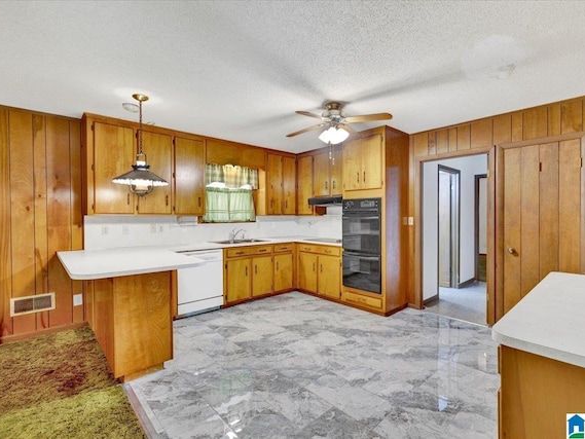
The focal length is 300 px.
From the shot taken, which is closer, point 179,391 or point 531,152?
point 179,391

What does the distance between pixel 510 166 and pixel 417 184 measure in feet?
3.52

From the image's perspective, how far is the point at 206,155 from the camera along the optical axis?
4.35m

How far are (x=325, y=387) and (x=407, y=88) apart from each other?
100 inches

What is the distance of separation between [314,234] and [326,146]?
1663mm

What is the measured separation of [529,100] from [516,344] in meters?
2.88

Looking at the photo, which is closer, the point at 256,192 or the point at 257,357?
the point at 257,357

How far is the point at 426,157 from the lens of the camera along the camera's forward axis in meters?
3.94

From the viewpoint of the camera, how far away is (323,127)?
3.73 meters

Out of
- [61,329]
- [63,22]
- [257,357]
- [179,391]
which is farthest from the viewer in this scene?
[61,329]

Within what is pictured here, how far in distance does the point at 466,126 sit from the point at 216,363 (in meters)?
3.71

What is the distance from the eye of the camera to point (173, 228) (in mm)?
4382

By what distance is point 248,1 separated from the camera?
161 centimetres

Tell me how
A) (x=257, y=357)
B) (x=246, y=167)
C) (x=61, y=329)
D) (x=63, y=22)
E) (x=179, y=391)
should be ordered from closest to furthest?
(x=63, y=22)
(x=179, y=391)
(x=257, y=357)
(x=61, y=329)
(x=246, y=167)

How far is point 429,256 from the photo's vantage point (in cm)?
430

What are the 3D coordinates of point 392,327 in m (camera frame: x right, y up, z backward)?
(1.15, -1.23, -3.44)

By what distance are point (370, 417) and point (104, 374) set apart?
214 cm

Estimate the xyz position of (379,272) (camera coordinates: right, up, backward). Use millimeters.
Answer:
(1120, -681, -3838)

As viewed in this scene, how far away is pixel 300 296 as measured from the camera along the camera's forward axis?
4803mm

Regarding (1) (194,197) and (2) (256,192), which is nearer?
(1) (194,197)

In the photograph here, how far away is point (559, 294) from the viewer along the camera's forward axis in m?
1.49

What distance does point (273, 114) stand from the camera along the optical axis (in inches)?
131

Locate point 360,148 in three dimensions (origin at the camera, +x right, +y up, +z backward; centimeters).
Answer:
(91, 95, -403)
